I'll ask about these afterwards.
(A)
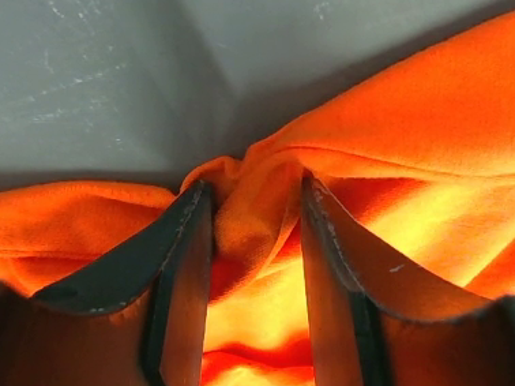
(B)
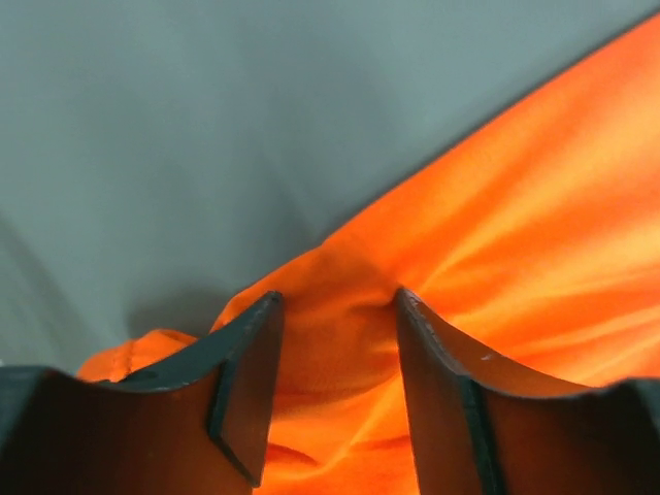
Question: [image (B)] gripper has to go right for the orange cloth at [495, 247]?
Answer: yes

